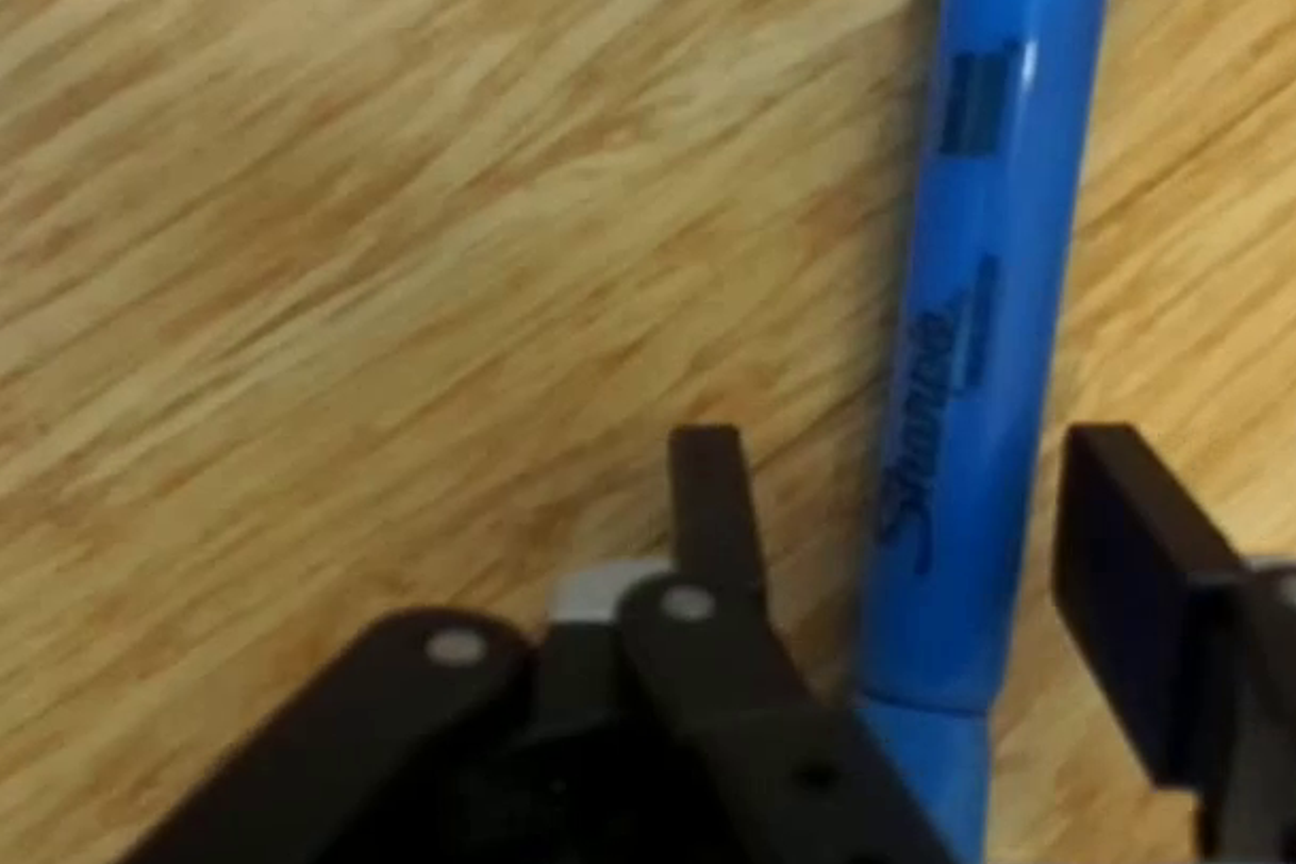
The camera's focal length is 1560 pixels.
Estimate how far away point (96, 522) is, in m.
0.17
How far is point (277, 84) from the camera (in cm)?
16.9
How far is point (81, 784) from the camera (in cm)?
16.5
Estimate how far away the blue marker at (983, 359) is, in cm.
16.4
